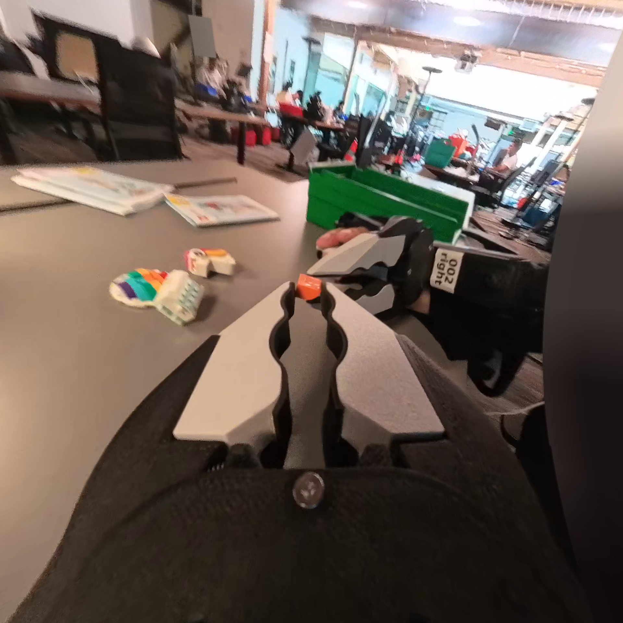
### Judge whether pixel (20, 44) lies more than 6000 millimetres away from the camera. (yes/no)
No

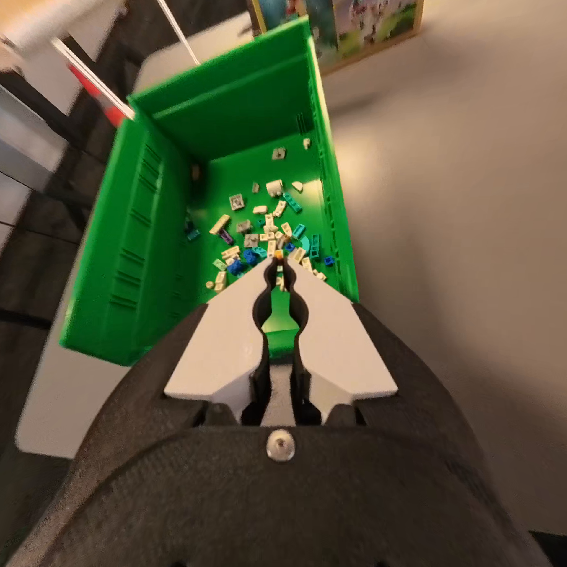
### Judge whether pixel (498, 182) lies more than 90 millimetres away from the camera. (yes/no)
Yes

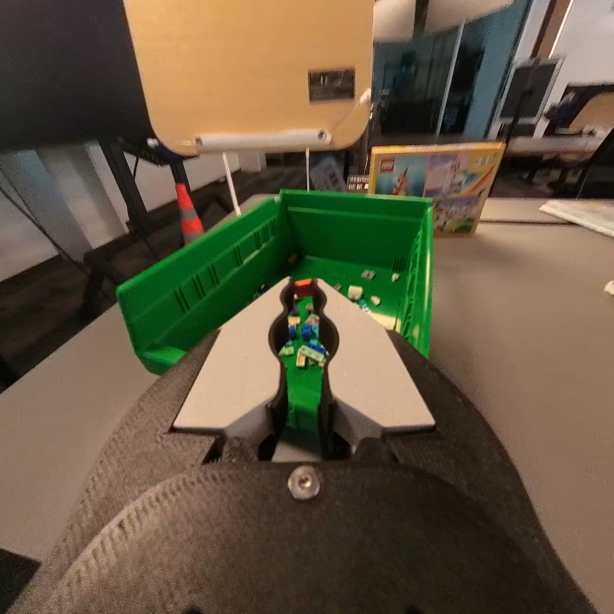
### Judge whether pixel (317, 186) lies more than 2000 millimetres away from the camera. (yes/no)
Yes

